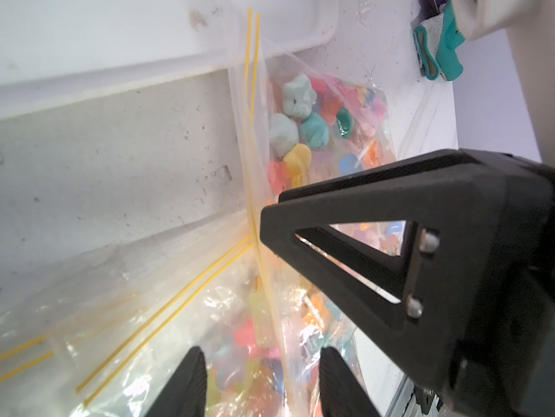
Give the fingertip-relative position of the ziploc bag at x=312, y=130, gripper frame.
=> right 2.9 cm, up 4.2 cm, forward 12.0 cm
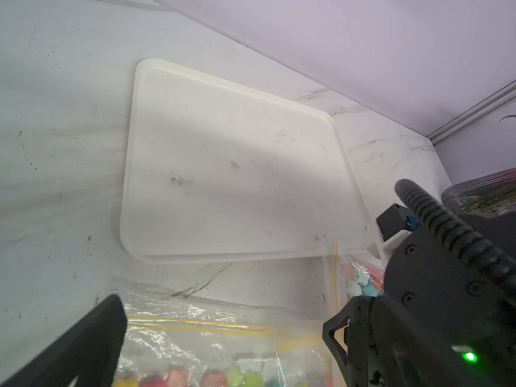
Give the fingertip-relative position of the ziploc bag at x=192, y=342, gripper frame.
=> left 5.4 cm, down 14.5 cm, forward 7.3 cm
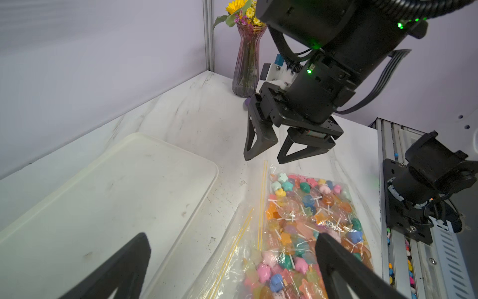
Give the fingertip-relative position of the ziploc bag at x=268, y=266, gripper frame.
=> right 5.2 cm, down 18.9 cm, forward 9.5 cm
